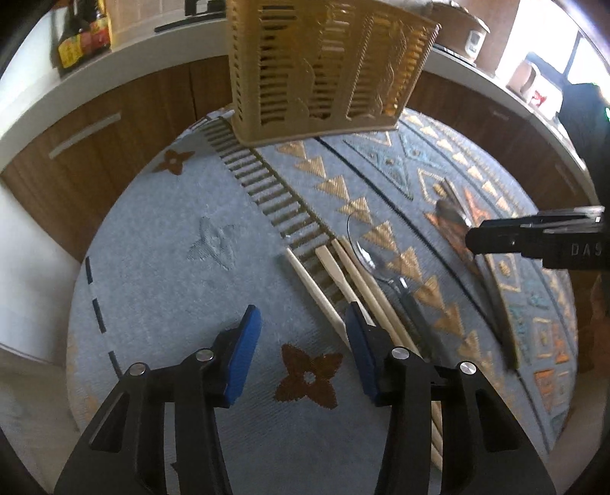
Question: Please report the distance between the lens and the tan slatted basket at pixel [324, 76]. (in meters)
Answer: 0.149 meters from the camera.

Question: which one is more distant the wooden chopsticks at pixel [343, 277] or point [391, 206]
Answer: Point [391, 206] is farther.

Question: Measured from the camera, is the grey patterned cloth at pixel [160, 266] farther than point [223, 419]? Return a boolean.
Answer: True

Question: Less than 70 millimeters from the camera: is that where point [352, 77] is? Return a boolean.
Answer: False

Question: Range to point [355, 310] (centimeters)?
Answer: 10.8 centimeters, roughly.

